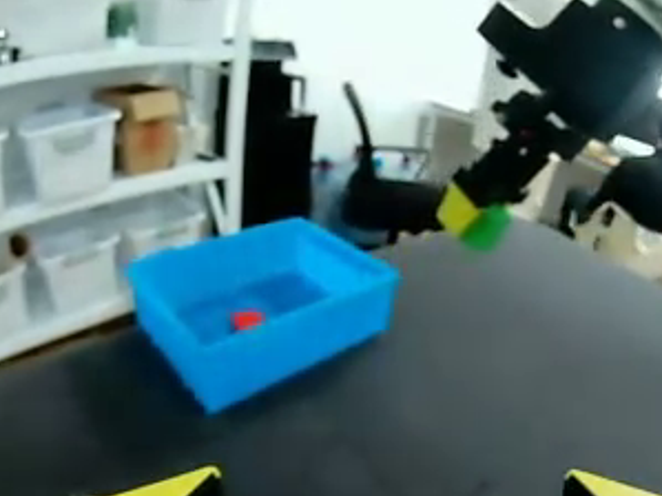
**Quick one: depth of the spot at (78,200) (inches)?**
49.0

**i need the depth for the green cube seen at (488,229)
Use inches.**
11.9

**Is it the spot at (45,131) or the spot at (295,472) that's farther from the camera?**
spot at (45,131)

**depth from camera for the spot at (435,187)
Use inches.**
68.3

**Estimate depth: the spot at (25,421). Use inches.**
12.7

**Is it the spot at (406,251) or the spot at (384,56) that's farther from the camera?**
spot at (384,56)

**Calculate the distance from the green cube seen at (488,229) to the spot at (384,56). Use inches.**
94.8

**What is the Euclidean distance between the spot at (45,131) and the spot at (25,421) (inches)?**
41.1

